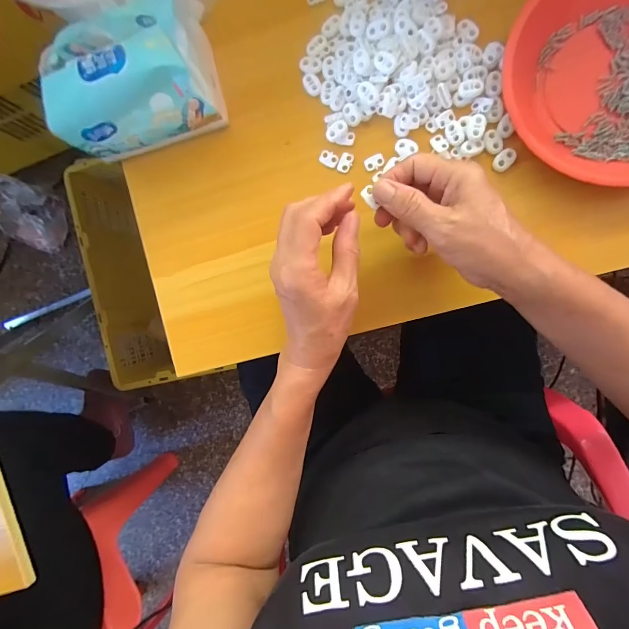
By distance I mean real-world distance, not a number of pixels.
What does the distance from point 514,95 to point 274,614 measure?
41.8cm

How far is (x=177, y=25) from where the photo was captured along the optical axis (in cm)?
28.5

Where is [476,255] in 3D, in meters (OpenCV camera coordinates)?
(0.114, -0.042, 0.234)

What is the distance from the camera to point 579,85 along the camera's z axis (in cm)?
29.8

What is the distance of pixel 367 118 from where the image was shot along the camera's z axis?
1.069 feet

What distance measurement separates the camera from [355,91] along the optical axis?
32.3 cm

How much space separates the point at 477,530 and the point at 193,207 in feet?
1.223

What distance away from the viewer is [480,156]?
0.314 meters

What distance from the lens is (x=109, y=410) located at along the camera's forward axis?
2.805 feet

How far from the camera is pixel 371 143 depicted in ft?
1.083

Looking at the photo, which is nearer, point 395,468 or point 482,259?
point 482,259

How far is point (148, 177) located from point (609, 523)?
46.6 centimetres

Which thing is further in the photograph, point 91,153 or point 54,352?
point 54,352

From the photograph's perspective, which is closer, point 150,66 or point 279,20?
point 150,66

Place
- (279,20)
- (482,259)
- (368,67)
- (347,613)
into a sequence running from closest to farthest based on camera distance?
(347,613)
(482,259)
(368,67)
(279,20)

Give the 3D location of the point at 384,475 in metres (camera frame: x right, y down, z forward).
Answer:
(0.066, 0.150, 0.313)

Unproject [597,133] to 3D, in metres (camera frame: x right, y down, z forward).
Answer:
(0.255, -0.163, 0.295)

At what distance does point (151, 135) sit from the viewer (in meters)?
0.335

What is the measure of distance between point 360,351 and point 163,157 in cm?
63.2

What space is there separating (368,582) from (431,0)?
46.6 cm

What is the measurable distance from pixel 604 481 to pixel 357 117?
17.95 inches

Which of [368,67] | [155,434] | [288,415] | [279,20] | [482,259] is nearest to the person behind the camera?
[482,259]

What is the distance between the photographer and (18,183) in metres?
0.876
